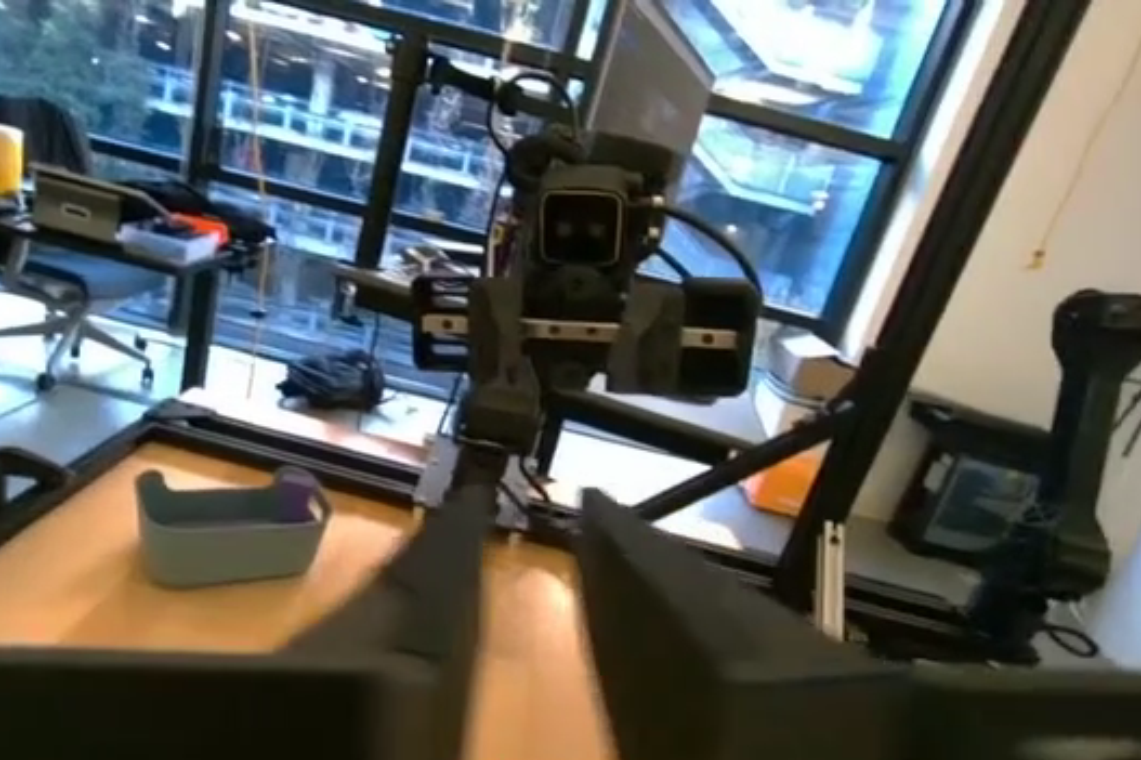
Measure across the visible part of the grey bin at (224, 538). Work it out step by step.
Actual span ~ 14.2 cm
Edge pixels: (140, 529), (324, 526)
Span in the image = sqrt((324 - 140)**2 + (529 - 526)**2) = 184 px
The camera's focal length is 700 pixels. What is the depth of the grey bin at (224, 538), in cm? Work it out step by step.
Depth = focal length * actual span / span in the image = 700 * 14.2 / 184 = 54.0 cm
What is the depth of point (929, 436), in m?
3.231
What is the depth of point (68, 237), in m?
1.909
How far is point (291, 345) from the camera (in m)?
3.561
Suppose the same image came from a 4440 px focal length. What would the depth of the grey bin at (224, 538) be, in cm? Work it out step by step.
Depth = focal length * actual span / span in the image = 4440 * 14.2 / 184 = 342.7 cm
